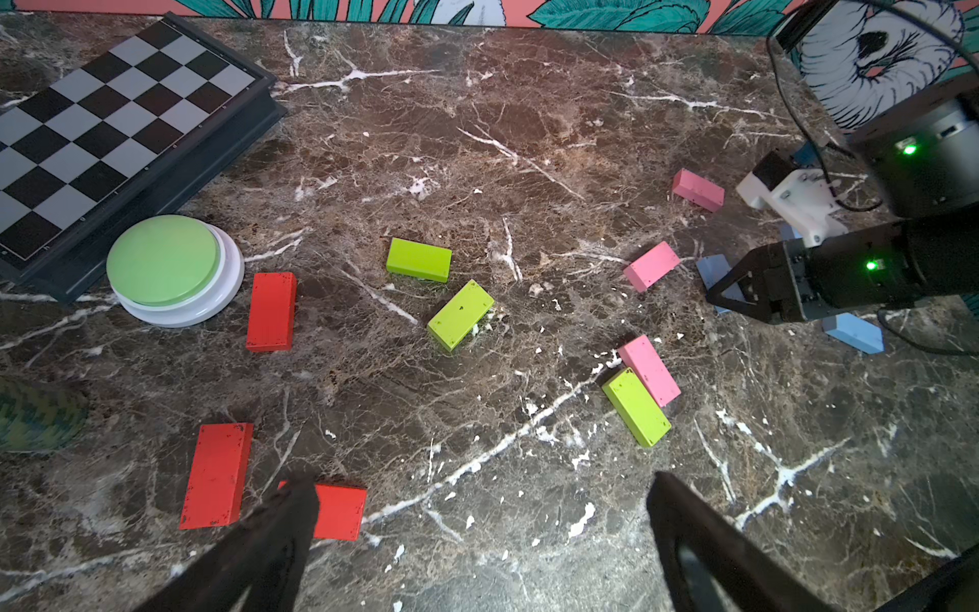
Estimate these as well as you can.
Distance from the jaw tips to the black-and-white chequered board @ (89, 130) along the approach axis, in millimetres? Roughly 246 mm.
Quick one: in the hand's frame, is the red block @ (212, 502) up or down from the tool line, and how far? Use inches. 5.2 in down.
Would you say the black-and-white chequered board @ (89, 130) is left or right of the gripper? Left.
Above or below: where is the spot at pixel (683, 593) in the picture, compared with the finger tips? Below.
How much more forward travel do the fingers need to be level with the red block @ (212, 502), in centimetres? Roughly 8.5 cm.
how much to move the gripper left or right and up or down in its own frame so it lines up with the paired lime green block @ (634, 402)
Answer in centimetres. 14.0 cm to the right / 13.3 cm down.
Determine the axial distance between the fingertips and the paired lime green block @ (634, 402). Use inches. Roughly 6.9 in.
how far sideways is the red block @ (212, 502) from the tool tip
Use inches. 7.1 in to the left.
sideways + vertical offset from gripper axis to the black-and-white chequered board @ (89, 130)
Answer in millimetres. 322 mm to the left / 76 mm up.
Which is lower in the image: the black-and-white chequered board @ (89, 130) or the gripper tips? The gripper tips.
